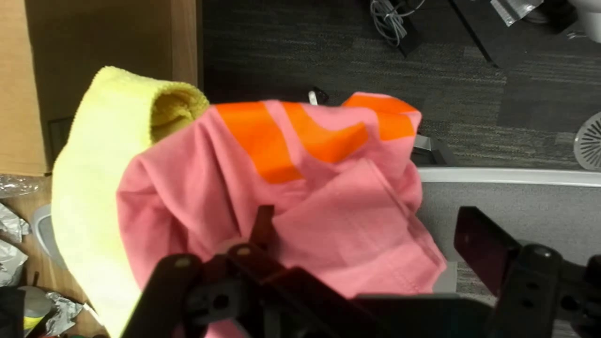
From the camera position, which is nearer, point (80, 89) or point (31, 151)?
point (31, 151)

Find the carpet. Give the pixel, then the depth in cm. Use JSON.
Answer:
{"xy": [540, 99], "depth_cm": 119.7}

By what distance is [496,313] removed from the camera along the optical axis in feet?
0.258

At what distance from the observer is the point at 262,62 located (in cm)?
121.2

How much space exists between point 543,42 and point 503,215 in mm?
355

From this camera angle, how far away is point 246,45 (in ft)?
3.937

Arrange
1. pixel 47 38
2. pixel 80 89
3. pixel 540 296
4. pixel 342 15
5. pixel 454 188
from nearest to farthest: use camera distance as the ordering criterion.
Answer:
pixel 540 296 → pixel 454 188 → pixel 47 38 → pixel 80 89 → pixel 342 15

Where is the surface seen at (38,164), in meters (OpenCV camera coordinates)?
(-0.222, -0.005, 0.291)

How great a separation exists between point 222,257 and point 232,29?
3.955 feet

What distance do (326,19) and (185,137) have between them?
3.681 feet

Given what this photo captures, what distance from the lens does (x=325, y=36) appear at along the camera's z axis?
3.856ft

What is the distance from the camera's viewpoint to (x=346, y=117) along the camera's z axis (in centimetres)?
15.1

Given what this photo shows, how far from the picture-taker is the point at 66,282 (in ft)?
2.135

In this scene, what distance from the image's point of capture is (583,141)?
4.003ft

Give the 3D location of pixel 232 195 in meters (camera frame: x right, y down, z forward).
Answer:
(-0.032, 0.012, 0.161)

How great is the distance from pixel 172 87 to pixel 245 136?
55mm

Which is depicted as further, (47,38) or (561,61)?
(561,61)

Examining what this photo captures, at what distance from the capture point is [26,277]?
65.2 centimetres
